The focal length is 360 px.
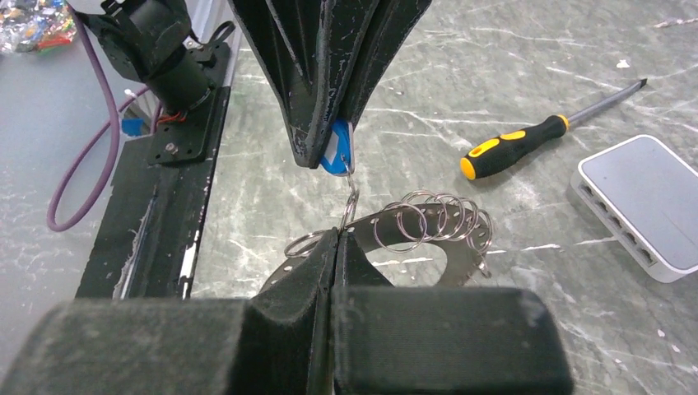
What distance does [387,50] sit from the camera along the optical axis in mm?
120

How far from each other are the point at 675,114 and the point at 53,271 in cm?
61.5

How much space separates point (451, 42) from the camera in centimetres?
41.8

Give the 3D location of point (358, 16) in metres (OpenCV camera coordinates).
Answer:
(0.001, -0.052, 0.103)

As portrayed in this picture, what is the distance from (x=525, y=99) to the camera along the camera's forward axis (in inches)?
14.01

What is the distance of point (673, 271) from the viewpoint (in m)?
0.237

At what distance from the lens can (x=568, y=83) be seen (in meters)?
0.355

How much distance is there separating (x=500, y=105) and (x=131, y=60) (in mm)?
365

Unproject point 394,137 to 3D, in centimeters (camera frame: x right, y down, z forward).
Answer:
(4.0, -6.0, 36.5)

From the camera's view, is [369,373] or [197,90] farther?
[197,90]

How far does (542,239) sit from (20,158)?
626 mm

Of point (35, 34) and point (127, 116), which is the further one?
point (35, 34)

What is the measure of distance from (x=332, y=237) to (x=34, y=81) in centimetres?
67.8

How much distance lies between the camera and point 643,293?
0.827ft

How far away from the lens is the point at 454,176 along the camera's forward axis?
329mm

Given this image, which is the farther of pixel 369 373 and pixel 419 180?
pixel 419 180

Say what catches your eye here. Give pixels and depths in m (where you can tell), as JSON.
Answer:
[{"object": "keyring", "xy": [450, 225]}, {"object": "keys", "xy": [337, 151], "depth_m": 0.139}, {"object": "white network switch", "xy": [638, 197], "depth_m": 0.264}, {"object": "yellow-and-black screwdriver", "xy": [514, 148], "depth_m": 0.302}]

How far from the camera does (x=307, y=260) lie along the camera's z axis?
10.9cm
